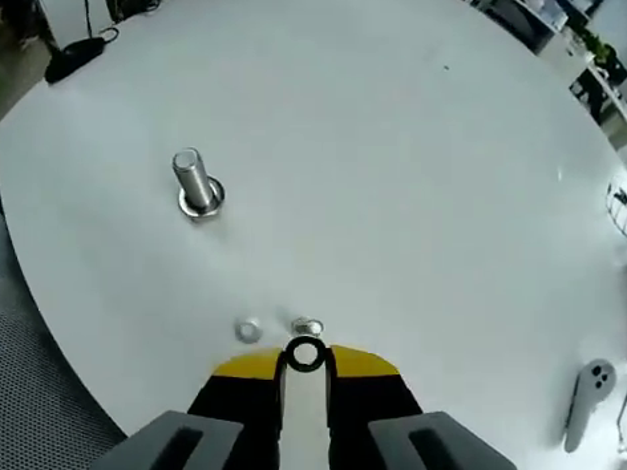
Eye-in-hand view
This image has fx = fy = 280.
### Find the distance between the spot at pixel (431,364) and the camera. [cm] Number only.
20.1

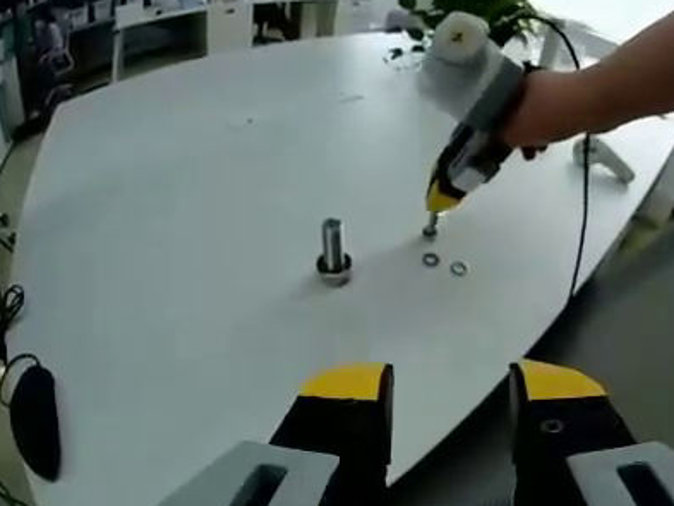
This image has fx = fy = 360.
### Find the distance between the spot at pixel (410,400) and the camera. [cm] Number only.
27.4

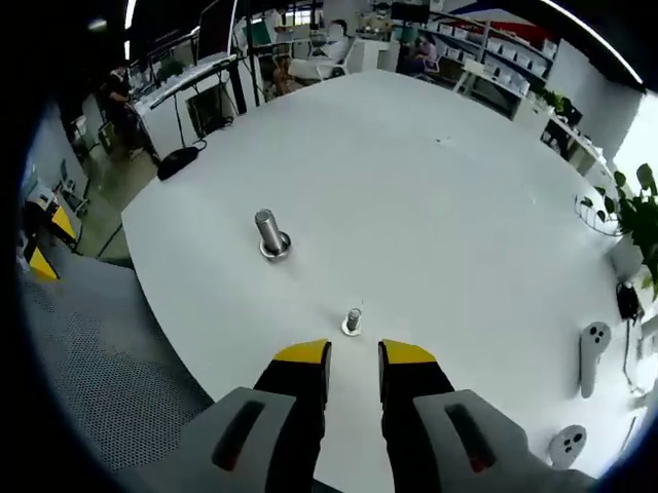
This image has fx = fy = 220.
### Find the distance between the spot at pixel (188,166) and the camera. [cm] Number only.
35.5

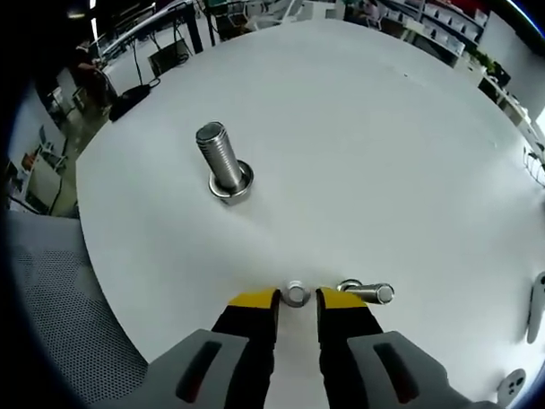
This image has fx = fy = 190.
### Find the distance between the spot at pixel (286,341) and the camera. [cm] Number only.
10.6

